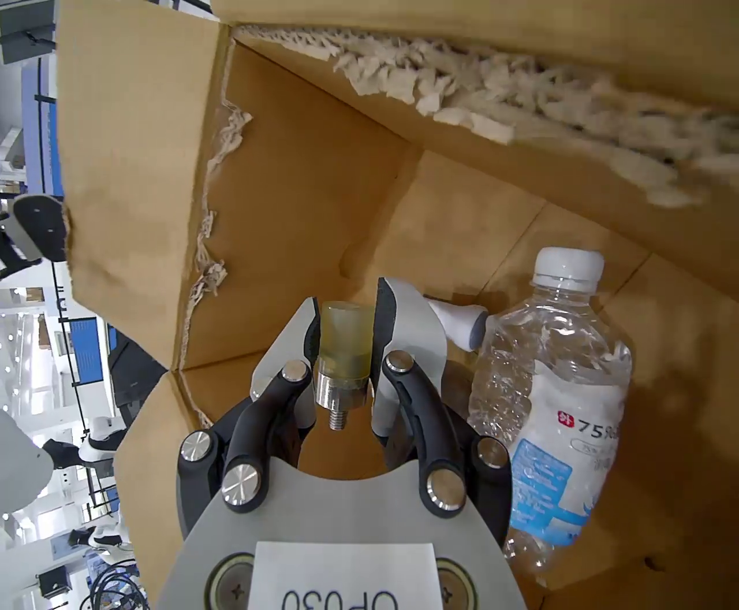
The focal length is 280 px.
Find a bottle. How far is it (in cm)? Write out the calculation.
Position in the image: (550, 384)
Opposite edges: (471, 394), (619, 422)
Size in pixels = sqrt((619 - 471)**2 + (422 - 394)**2) = 151 px
Physical size ~ 7.6 cm
Depth = focal length * physical size / size in pixels = 280 * 7.6 / 151 = 14.1 cm
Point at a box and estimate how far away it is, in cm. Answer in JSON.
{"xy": [234, 181], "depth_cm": 15.1}
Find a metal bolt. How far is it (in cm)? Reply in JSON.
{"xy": [196, 445], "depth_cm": 7.0}
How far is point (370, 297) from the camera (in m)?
0.270
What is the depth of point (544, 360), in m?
0.137
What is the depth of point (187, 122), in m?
0.126
